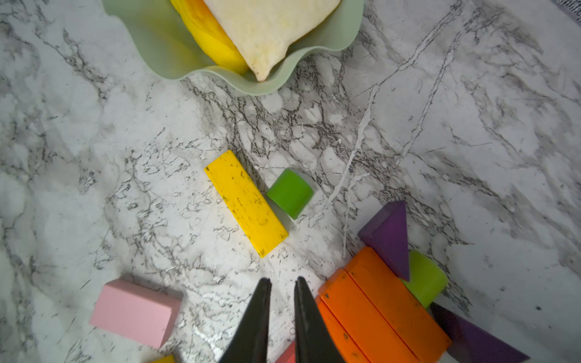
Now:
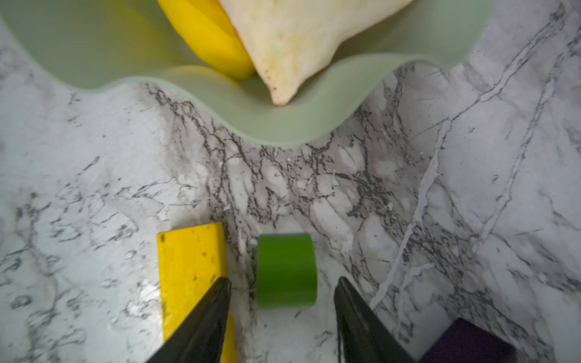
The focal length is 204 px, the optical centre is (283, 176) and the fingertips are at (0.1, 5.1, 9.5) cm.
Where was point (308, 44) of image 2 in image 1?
[272, 48]
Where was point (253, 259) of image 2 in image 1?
[256, 176]
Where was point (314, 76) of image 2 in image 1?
[277, 64]
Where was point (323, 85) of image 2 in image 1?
[282, 68]
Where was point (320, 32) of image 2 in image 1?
[277, 41]
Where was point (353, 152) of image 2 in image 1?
[314, 110]
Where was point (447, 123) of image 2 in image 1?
[376, 86]
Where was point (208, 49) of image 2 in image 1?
[222, 58]
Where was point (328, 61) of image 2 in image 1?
[284, 55]
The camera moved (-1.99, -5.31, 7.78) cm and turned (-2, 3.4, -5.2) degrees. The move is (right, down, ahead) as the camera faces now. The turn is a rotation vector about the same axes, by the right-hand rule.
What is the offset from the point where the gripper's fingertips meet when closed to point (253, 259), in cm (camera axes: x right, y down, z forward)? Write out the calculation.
Same point in image 1: (256, 176)
Lens distortion: small
With the camera's turn undone = (256, 176) rotated by (2, -3.4, 5.2) degrees = (244, 166)
Parallax in y = 166 - 259 = -93 px
Pixels from centre = 166 - 176 = -10 px
Depth = (focal length * move down - pixels from centre * move ahead) / parallax = (204 * (-5.31) - (-10) * 7.78) / (-93) = (-1083.24 - (-77.8)) / (-93) = -1005.44 / (-93) = 10.8 cm
Right of the camera ~ -1.6 cm
Down from the camera ~ 4.1 cm
From the fingertips = (right, down, depth) - fingertips = (-1.6, 4.1, 10.8) - (0.1, 5.1, 9.5) = (-1.7, -1.0, 1.3) cm
Between the fingers? no
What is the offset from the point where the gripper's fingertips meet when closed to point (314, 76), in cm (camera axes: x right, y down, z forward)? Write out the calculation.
Same point in image 1: (277, 64)
Lens distortion: small
With the camera's turn undone = (277, 64) rotated by (2, -3.4, 5.2) degrees = (275, 54)
Parallax in x = 275 - 314 = -39 px
Pixels from centre = 275 - 283 = -8 px
Depth = (focal length * move right - pixels from centre * move ahead) / parallax = (204 * (-1.99) - (-8) * 7.78) / (-39) = (-405.96 - (-62.24)) / (-39) = -343.72 / (-39) = 8.8 cm
Right of the camera ~ 1.3 cm
Down from the camera ~ -4.1 cm
From the fingertips = (right, down, depth) - fingertips = (1.3, -4.1, 8.8) - (0.1, 5.1, 9.5) = (1.2, -9.2, -0.7) cm
Between the fingers? no
